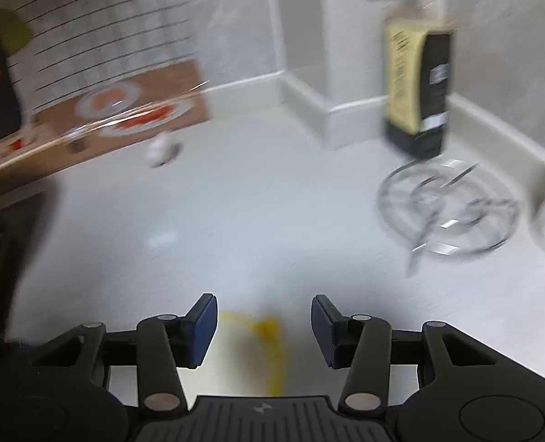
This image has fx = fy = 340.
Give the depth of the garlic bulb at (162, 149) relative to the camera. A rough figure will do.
That's 0.47 metres.

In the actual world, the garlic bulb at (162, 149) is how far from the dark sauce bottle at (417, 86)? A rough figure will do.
The distance is about 0.35 metres.

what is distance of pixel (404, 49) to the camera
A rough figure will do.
Its depth is about 0.34 metres.

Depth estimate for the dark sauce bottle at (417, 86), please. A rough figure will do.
About 0.35 metres.

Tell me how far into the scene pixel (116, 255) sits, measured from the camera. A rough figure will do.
Roughly 0.35 metres.

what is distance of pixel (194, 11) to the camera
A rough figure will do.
About 0.47 metres.

